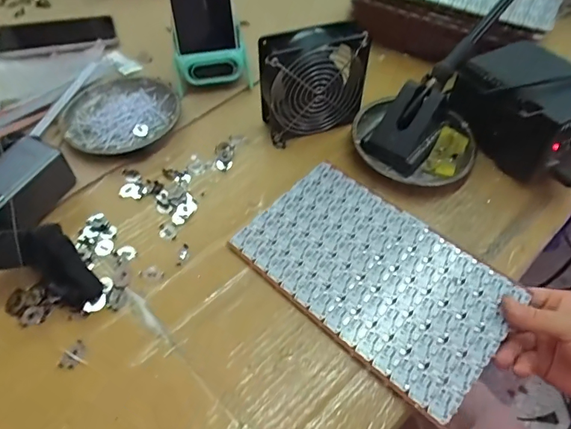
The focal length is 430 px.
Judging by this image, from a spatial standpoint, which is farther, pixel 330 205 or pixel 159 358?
pixel 330 205

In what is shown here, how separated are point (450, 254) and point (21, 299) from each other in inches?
16.12

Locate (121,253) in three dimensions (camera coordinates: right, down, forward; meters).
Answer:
(-0.166, 0.039, 0.438)

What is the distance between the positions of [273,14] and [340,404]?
3.352 feet

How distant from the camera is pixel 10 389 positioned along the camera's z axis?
35.6 cm

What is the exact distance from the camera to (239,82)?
584mm

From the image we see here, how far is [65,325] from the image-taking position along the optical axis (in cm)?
38.9

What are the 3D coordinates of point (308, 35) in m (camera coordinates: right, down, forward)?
(0.025, -0.195, 0.472)

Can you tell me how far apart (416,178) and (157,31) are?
44.3 centimetres

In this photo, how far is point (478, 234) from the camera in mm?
461

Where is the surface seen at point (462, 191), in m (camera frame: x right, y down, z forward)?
(0.198, -0.025, 0.482)

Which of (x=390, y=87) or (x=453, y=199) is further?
(x=390, y=87)

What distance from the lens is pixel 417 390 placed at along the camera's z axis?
0.353m

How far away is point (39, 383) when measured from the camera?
0.358 metres

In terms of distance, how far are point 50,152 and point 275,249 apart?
0.257m

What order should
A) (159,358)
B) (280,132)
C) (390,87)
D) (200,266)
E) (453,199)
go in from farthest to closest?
(390,87)
(280,132)
(453,199)
(200,266)
(159,358)

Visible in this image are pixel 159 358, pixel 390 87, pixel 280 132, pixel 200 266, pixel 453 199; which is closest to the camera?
pixel 159 358

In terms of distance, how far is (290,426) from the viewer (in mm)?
344

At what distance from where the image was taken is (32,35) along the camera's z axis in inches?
27.05

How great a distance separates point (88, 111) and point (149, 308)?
287 millimetres

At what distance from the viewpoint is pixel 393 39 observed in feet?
2.192

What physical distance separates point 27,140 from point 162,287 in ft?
0.730

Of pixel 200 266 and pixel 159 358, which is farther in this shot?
pixel 200 266
